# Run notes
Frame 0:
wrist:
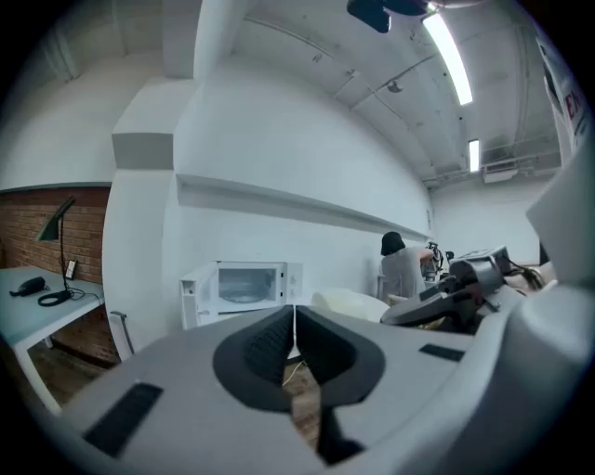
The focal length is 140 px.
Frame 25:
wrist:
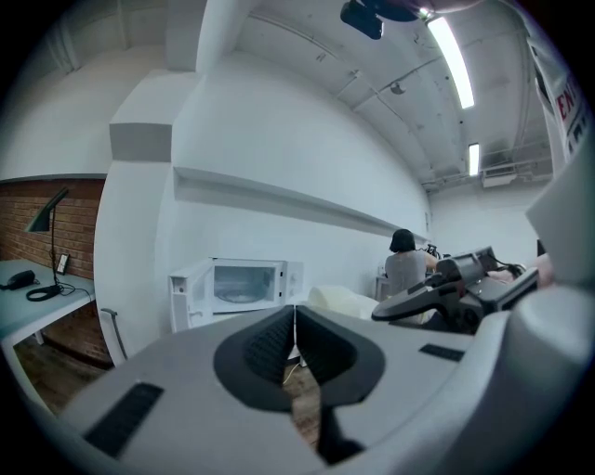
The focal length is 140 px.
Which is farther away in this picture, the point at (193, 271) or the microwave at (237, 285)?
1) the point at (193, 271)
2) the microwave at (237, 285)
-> 2)
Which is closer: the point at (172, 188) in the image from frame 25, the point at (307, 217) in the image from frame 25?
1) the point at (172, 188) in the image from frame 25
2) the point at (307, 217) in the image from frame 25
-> 1)
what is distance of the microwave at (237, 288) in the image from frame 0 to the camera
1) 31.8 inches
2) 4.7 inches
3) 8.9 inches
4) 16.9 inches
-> 1)
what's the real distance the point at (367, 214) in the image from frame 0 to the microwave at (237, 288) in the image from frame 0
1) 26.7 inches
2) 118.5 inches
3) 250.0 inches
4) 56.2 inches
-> 4)
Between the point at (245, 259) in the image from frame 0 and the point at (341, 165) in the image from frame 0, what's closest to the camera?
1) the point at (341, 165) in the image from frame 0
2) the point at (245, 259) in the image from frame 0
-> 2)
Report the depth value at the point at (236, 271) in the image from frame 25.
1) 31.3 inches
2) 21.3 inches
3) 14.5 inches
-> 1)
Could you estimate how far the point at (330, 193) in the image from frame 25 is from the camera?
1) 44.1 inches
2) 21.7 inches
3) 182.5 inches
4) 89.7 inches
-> 1)
